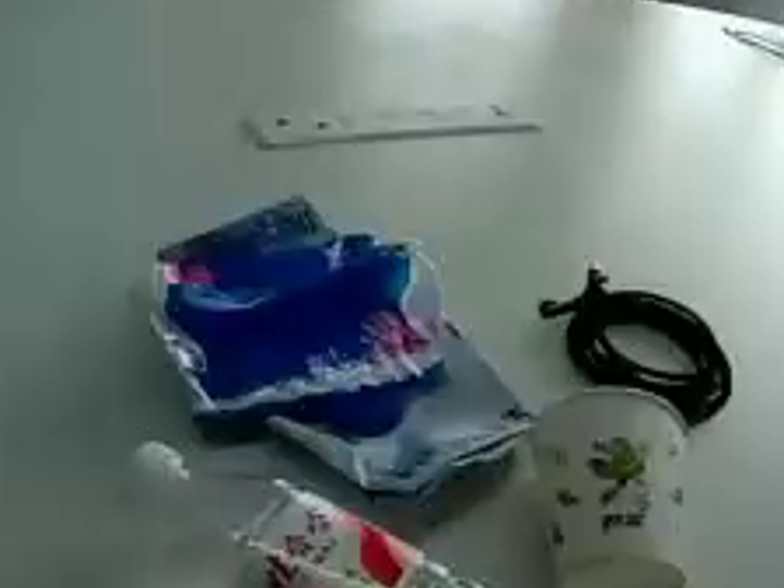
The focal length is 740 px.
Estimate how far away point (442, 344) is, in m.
0.390
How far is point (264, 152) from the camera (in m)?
0.546
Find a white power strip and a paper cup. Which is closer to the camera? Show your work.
White power strip: at (470, 117), depth ~ 69.6 cm
Paper cup: at (610, 442), depth ~ 29.7 cm
Compare the depths: 29.7 < 69.6
Closer: paper cup
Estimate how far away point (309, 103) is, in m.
0.641
